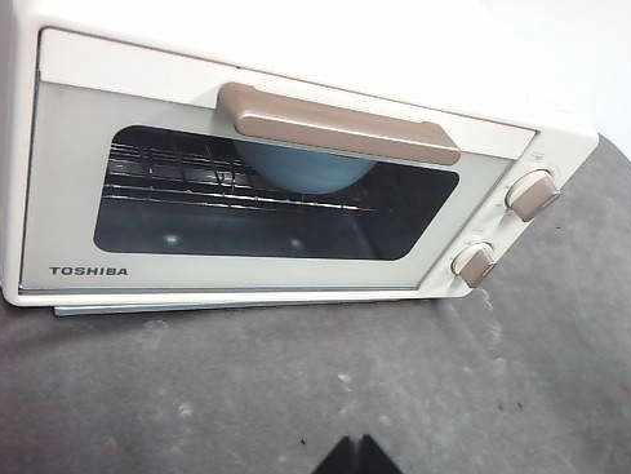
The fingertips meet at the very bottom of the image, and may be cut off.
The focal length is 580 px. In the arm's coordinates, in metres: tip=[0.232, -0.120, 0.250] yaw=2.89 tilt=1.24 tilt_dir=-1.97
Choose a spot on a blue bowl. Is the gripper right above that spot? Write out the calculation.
Blue bowl: at (301, 171)
Where the gripper would land: below the image
Gap right in the image ≈ -0.008 m
Gap up in the image ≈ 0.240 m
Image right, in the arm's axes = (cos(yaw), sin(yaw)) = (cos(2.89), sin(2.89)) = (-0.969, 0.249)
Image up, in the arm's axes = (-sin(yaw), cos(yaw)) = (-0.249, -0.969)
Move = gap right · image right + gap up · image up = -0.008 · (-0.969, 0.249) + 0.240 · (-0.249, -0.969) = (-0.052, -0.235) m
Goal = tip + move = (0.232, -0.120) + (-0.052, -0.235) = (0.180, -0.355) m
Length of the move = √((-0.052)² + (-0.235)²) = 0.241 m
Lined up (within 0.02 m)? 0.241 ≥ 0.02, so no
